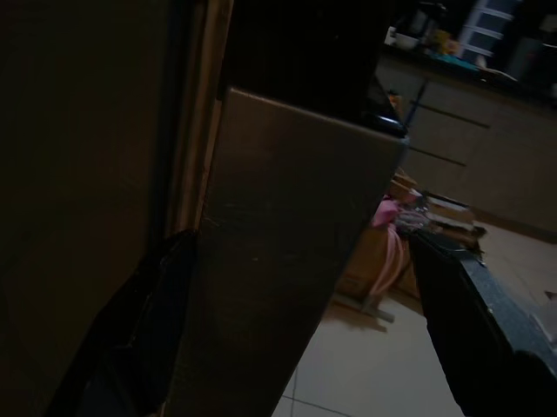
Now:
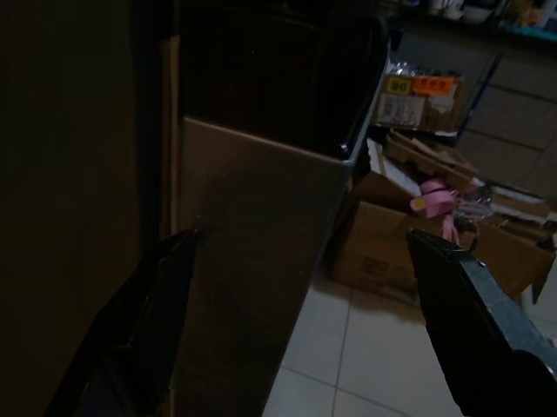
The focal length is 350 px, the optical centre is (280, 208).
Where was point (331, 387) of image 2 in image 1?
[288, 398]
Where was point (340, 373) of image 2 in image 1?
[296, 383]
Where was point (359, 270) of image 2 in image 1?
hidden
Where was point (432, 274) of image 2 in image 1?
on the gripper
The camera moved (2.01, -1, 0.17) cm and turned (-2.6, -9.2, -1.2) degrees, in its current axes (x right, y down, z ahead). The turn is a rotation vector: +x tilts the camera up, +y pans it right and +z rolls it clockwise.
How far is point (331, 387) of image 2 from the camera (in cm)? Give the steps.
Same point in image 1: (288, 398)
Lens distortion: small
Corrected for the turn = (288, 398) rotated by (2.6, 9.2, 1.2) degrees = (340, 381)
Shift in x = 340 - 331 = 9 px, too small to triangulate
Estimated depth ≈ 80.2 cm
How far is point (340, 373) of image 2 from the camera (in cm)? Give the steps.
Same point in image 1: (296, 383)
Lens distortion: small
Corrected for the turn = (296, 383) rotated by (2.6, 9.2, 1.2) degrees = (349, 368)
Shift in x = 349 - 340 = 9 px, too small to triangulate
Estimated depth ≈ 83.4 cm
